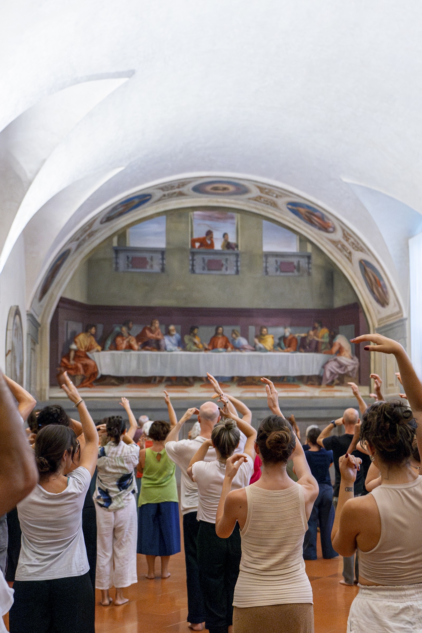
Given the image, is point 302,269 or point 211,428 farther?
point 302,269

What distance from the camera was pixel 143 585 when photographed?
6.46 meters

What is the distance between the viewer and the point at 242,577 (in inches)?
111

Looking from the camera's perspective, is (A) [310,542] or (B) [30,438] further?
(A) [310,542]

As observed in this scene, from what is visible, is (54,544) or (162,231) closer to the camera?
(54,544)

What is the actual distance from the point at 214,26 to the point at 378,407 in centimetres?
736

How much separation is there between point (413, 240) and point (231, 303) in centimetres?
473

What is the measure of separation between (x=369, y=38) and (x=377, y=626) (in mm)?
7846

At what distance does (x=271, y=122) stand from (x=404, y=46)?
3.59m

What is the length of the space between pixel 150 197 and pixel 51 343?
419 cm

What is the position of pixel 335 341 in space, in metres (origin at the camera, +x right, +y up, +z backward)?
(3.20, -0.65, -16.00)

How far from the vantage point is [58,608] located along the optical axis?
3.04 metres

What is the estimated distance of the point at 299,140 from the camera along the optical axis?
11969 mm

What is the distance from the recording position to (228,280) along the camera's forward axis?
52.3ft

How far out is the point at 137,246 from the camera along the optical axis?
1568cm

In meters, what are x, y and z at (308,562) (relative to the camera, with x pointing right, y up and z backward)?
(1.14, -2.88, -7.28)

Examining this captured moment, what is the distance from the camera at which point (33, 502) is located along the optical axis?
2.92m

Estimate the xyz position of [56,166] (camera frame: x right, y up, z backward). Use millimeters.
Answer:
(-2355, 2286, -9500)

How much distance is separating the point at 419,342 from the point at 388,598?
11.9m

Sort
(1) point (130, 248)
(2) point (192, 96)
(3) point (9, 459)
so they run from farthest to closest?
(1) point (130, 248) → (2) point (192, 96) → (3) point (9, 459)

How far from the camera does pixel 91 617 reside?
3.12m

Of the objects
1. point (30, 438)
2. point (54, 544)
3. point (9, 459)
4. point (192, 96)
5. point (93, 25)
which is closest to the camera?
point (9, 459)

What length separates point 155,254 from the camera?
15727 millimetres
